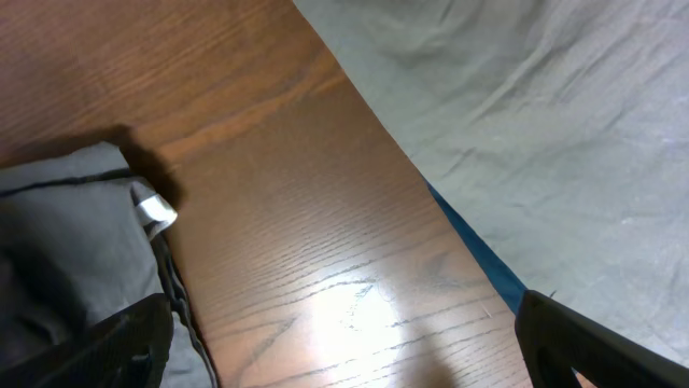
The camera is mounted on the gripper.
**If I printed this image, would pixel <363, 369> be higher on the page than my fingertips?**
No.

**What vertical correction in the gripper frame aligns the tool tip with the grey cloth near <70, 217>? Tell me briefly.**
It's 9.1 cm down.

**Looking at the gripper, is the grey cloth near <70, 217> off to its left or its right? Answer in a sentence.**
The side of the gripper that the grey cloth near <70, 217> is on is the left.

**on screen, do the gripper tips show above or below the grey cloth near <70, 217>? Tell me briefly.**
In the frame, the gripper tips are below the grey cloth near <70, 217>.

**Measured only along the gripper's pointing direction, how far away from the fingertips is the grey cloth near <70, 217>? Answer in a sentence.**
The fingertips would come level with the grey cloth near <70, 217> after a forward move of 22.4 cm.

